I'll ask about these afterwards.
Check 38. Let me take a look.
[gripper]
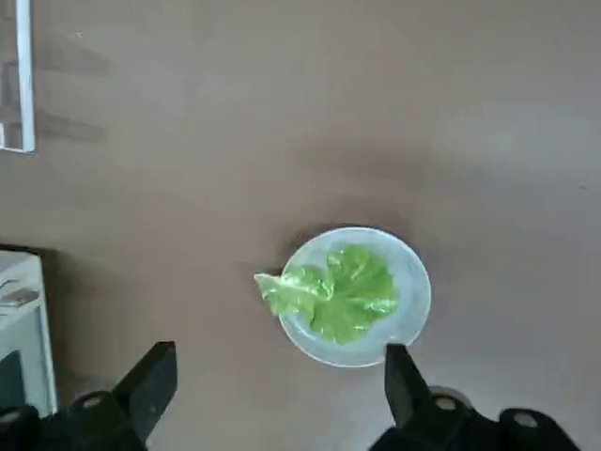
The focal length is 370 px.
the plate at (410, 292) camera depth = 44.2 cm
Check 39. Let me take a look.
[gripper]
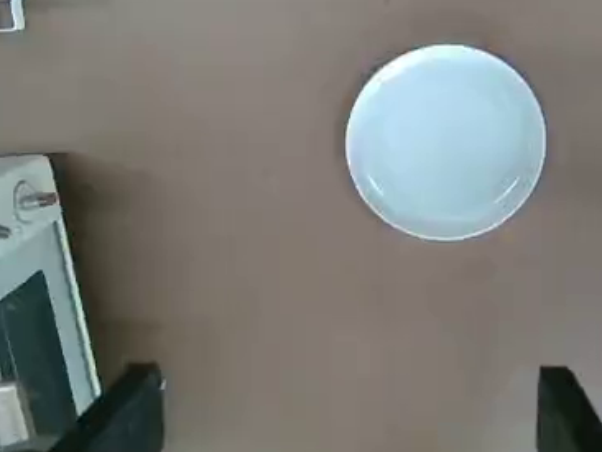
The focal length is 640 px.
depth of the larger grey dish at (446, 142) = 58.3 cm
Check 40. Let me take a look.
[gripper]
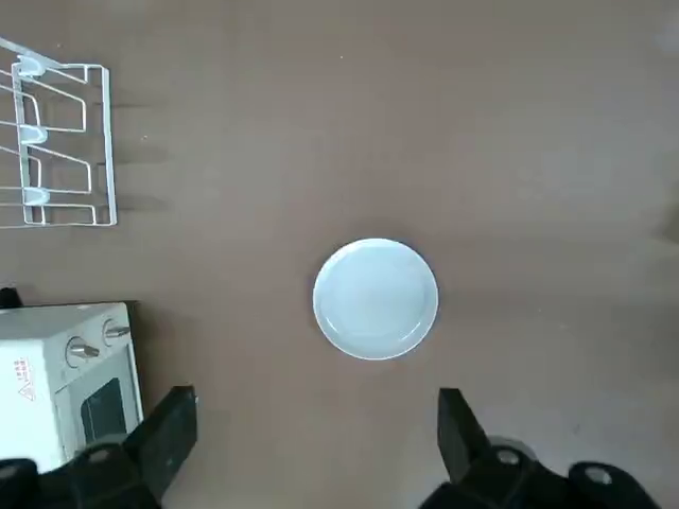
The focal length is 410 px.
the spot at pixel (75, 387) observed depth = 48.9 cm
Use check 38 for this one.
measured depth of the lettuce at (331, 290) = 44.4 cm
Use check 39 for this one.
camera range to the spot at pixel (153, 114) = 62.7 cm
